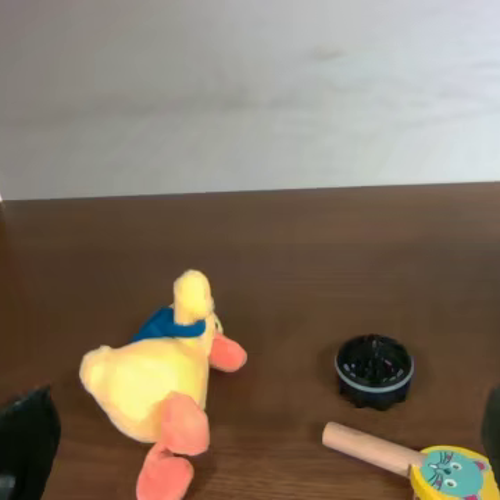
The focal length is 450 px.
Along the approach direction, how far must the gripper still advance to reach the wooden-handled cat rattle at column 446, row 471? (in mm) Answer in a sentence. Projected onto the approach axis, the distance from the fingertips to the wooden-handled cat rattle at column 446, row 471 comes to 92 mm.
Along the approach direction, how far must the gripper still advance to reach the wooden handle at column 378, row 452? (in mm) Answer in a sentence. Projected onto the approach axis, the distance from the fingertips to the wooden handle at column 378, row 452 comes to 111 mm.
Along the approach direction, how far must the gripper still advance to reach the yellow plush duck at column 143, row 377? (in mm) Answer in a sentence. Projected onto the approach axis, the distance from the fingertips to the yellow plush duck at column 143, row 377 comes to 136 mm.
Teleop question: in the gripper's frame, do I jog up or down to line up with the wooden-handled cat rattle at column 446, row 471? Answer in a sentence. In the gripper's own frame, pointing straight at the wooden-handled cat rattle at column 446, row 471 requires the gripper to move down.
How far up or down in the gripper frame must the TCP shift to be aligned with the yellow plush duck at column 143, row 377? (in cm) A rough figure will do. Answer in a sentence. For the arm to point straight at the yellow plush duck at column 143, row 377, its up/down shift in the gripper's frame is 11 cm down.
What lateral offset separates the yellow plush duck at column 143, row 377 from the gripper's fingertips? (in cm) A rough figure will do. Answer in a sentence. For the fingers to line up with the yellow plush duck at column 143, row 377, the hand should shift 8 cm left.
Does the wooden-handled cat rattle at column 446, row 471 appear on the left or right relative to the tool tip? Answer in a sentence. Relative to my fingers, the wooden-handled cat rattle at column 446, row 471 is on my right.
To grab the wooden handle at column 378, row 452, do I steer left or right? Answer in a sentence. In the photo, the wooden handle at column 378, row 452 is found to the right of the gripper.
